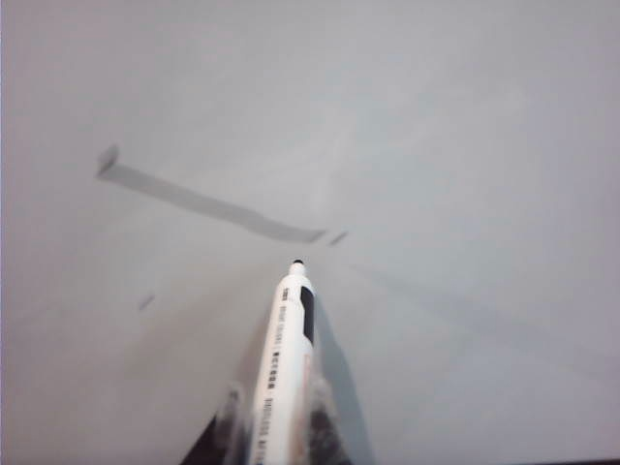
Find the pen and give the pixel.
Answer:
(286, 339)

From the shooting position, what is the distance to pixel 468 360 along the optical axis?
21.8 centimetres

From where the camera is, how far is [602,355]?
0.206 m

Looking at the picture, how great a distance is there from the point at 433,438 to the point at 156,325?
16.3 centimetres

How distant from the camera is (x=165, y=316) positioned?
0.232 meters

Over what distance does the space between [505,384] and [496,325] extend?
0.128ft

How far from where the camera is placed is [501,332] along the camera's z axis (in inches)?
8.14

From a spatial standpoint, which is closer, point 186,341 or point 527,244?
point 527,244

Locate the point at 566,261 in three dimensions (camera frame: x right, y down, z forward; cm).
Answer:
(10.4, 1.2, 18.5)

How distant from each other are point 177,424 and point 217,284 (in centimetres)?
9.8

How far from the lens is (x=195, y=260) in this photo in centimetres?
21.5

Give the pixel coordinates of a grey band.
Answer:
(208, 203)

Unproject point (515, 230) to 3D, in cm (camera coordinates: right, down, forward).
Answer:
(8.3, 0.0, 18.3)

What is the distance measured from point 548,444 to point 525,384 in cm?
4.4

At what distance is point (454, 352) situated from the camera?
0.216 metres

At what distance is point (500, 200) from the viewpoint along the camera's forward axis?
0.180 m

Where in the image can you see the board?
(465, 145)

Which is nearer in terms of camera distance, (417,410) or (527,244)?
(527,244)

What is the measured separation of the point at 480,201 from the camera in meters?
0.181
